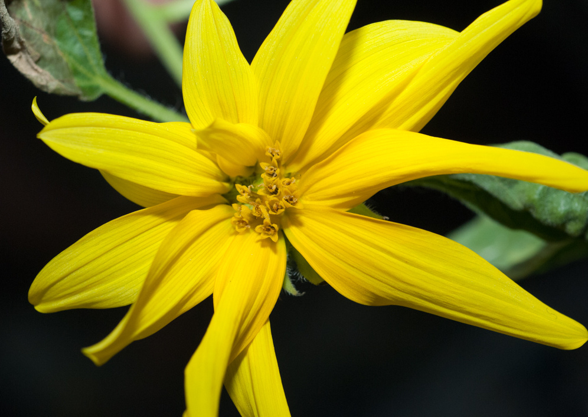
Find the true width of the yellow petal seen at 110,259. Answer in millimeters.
11
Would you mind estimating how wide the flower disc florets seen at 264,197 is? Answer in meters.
0.01
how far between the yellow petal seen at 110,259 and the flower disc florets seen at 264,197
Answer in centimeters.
2
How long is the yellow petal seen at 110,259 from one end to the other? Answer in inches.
1
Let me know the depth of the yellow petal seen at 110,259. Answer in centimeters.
9
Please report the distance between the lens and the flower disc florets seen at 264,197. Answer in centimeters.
10
